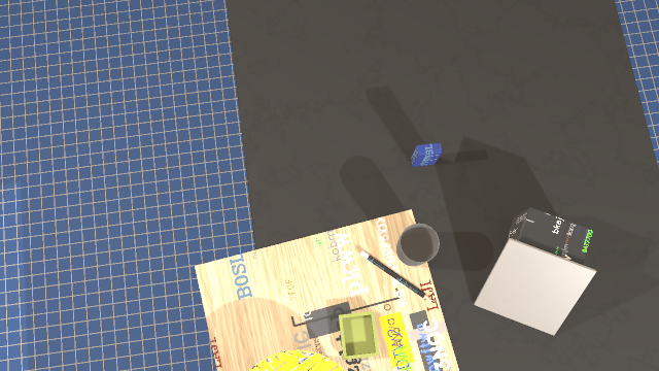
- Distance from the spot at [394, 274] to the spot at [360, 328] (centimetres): 10.7 centimetres
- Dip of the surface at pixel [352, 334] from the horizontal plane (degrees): 0°
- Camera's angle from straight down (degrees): 13°
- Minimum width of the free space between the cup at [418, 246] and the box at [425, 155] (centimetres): 11.6 centimetres
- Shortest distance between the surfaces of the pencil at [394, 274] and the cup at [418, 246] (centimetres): 2.1 centimetres
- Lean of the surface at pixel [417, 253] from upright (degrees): 90°
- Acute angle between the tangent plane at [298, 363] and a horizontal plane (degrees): 40°
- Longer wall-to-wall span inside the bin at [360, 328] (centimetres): 6.1 centimetres
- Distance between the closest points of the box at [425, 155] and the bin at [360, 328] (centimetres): 26.3 centimetres
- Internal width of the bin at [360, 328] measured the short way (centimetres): 4.8 centimetres
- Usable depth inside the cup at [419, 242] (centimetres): 8.4 centimetres
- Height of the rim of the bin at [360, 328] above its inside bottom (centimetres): 1.5 centimetres
